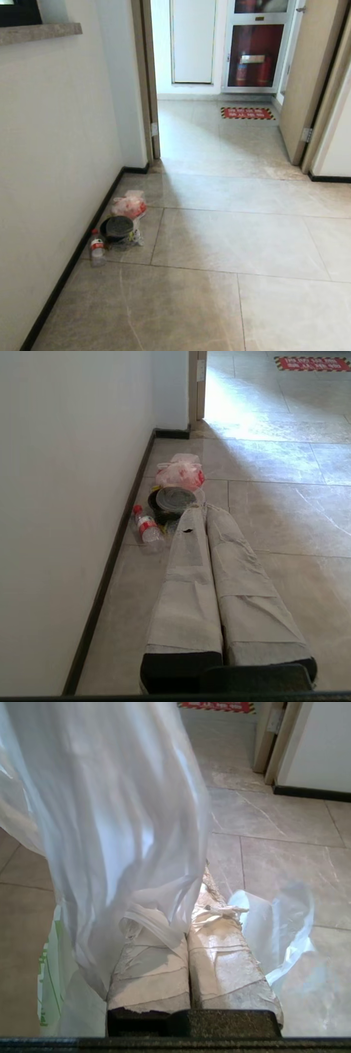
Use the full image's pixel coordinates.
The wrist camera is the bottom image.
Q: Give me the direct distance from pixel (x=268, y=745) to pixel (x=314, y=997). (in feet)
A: approximately 3.9 feet
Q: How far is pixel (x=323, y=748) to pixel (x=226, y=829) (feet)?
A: approximately 1.8 feet
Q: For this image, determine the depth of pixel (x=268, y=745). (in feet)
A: approximately 5.1 feet
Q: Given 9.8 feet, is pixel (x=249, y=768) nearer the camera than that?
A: yes
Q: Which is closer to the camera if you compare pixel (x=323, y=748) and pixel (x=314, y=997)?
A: pixel (x=314, y=997)
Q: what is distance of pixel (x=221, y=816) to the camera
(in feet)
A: approximately 4.4 feet
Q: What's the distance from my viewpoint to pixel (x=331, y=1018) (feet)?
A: approximately 2.5 feet
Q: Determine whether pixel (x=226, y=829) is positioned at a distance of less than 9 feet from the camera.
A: yes
